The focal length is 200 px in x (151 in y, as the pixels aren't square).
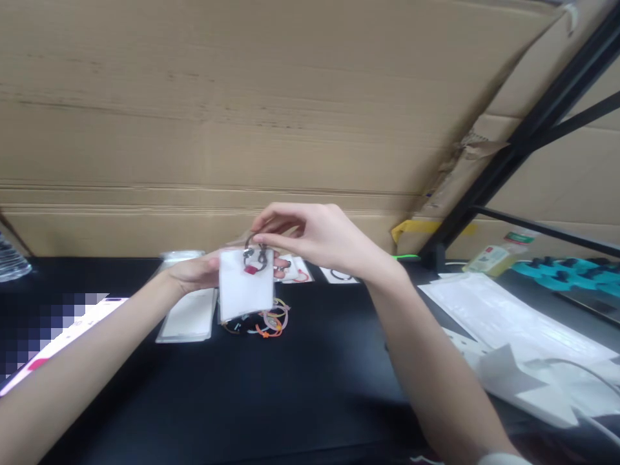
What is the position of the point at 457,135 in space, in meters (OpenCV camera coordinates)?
(0.285, -0.256, 0.452)

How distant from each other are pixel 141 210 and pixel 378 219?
0.565m

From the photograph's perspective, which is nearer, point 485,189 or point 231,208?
point 231,208

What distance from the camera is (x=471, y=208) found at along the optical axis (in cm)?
54.8

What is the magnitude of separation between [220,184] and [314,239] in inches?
11.81

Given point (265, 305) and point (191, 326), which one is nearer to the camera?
point (265, 305)

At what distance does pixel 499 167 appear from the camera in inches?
19.14

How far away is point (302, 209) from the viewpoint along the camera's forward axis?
19.8 cm

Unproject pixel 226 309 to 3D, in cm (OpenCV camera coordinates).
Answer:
(-10.1, 12.1, 22.8)

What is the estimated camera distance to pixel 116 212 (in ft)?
1.165

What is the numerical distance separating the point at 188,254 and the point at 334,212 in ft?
1.194

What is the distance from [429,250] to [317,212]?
0.550 meters

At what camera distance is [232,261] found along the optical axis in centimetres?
22.2

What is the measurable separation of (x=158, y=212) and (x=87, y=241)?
0.196 meters

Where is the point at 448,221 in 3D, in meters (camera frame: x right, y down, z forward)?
(0.333, -0.039, 0.573)

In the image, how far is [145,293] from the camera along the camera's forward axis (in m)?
0.228

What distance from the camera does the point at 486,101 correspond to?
1.363ft

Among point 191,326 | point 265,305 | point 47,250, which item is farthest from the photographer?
point 47,250

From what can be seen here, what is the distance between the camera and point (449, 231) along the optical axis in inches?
23.03

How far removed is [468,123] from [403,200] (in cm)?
21.4

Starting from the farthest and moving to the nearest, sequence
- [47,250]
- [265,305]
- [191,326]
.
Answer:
[47,250]
[191,326]
[265,305]

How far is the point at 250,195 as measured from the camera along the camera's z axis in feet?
1.372
